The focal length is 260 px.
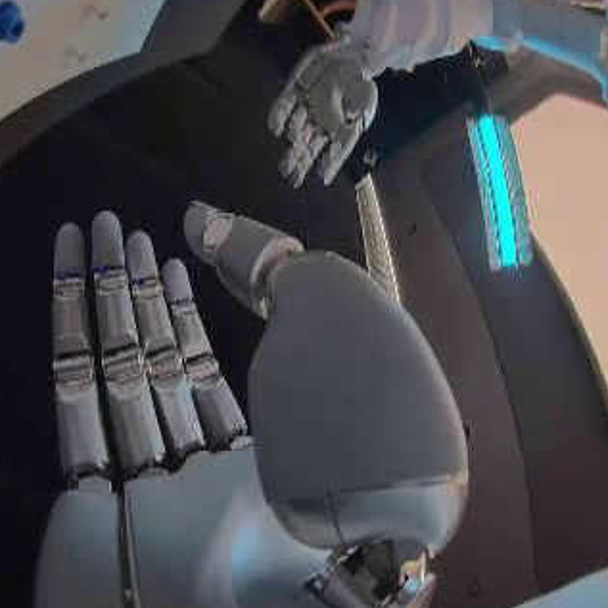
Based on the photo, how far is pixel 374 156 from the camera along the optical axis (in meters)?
3.320

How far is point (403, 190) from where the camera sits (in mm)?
2727

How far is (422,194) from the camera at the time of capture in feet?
8.123

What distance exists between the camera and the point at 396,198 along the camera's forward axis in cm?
276.6

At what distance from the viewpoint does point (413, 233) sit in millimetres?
2375

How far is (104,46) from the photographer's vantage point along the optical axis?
18.0 centimetres

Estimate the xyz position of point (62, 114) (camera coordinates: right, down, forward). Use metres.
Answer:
(-0.293, -0.196, 0.193)

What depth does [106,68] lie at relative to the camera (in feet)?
0.720

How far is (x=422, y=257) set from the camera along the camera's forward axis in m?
2.180

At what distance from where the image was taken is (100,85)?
23.8cm
